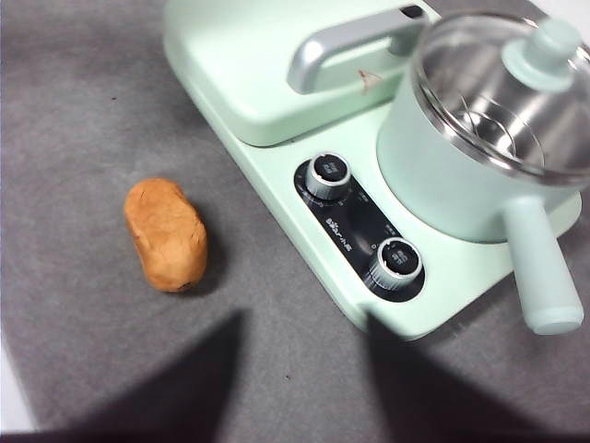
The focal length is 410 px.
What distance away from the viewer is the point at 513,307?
37.1cm

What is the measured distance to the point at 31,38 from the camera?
17.20 inches

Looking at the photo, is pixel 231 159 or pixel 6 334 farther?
pixel 231 159

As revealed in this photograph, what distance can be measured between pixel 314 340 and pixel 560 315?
167 millimetres

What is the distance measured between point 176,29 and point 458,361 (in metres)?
0.36

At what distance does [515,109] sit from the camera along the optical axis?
0.29m

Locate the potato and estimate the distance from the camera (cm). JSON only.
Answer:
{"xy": [167, 233], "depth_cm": 30.1}

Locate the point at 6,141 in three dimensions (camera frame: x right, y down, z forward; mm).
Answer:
(-261, -69, 368)

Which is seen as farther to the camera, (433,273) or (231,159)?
(231,159)

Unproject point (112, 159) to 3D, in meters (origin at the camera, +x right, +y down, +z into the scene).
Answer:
(-0.172, -0.055, 0.378)

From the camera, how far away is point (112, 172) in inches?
14.61

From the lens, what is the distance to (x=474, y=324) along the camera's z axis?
1.169 feet

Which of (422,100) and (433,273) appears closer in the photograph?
(422,100)

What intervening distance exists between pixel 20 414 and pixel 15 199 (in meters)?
0.17

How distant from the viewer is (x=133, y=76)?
1.422 ft

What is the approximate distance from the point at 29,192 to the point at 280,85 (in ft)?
0.74

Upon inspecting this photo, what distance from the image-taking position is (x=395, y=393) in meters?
0.09

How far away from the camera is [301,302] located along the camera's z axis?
0.34m

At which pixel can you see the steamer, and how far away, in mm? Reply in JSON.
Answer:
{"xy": [453, 174], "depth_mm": 284}
